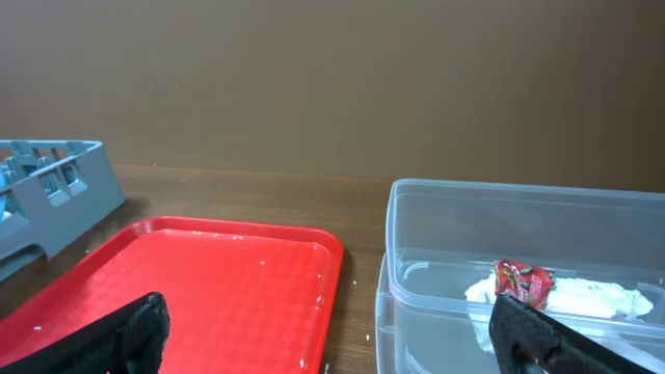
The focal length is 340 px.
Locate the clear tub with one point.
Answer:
(417,259)

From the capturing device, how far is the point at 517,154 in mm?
569

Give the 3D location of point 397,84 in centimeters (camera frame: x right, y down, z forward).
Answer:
(11.2, -16.6, 55.4)

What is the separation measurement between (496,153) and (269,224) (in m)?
0.40

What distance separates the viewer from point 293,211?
524 millimetres

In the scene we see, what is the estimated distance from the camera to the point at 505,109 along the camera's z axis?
54.2 centimetres

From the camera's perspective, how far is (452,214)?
0.38m

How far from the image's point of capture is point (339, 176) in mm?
643

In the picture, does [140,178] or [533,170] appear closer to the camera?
[533,170]

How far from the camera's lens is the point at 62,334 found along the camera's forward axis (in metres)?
0.32

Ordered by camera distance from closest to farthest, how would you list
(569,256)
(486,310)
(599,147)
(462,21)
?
(486,310)
(569,256)
(462,21)
(599,147)

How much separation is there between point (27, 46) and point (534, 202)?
2.908 feet

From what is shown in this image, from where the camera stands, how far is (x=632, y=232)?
1.114ft

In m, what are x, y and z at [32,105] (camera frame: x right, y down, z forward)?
(-0.617, -0.167, 0.694)

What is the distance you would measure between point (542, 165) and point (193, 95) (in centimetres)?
63.2

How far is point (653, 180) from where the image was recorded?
550 millimetres

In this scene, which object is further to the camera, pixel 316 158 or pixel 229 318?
pixel 316 158

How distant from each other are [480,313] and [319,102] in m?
0.46
